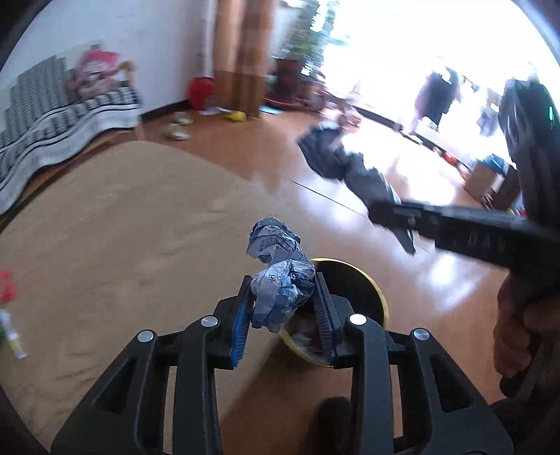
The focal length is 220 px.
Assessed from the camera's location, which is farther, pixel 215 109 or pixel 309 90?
pixel 309 90

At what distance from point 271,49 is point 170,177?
5.838 ft

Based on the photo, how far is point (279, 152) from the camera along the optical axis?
134.9cm

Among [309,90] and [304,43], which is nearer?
[304,43]

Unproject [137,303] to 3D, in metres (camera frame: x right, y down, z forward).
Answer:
(-0.140, 0.075, 0.167)

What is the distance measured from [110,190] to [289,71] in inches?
89.33

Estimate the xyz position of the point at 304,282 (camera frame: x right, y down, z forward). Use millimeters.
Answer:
(12, 28, 107)

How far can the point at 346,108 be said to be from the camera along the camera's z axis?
1.984m

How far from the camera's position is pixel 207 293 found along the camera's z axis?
7.56 inches

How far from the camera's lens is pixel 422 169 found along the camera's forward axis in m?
1.703

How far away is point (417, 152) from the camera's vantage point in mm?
2061

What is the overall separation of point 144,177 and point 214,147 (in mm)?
1105

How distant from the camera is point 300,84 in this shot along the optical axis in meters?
2.035

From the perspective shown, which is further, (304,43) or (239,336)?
(304,43)

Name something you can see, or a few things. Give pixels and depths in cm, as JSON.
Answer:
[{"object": "round-cornered wooden tabletop", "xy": [105, 228], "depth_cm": 21.8}, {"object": "crumpled silver-blue wrapper", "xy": [280, 273], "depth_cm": 10.6}]

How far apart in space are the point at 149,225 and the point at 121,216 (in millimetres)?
54

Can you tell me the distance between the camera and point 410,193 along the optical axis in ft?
4.286

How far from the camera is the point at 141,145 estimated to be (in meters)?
0.379
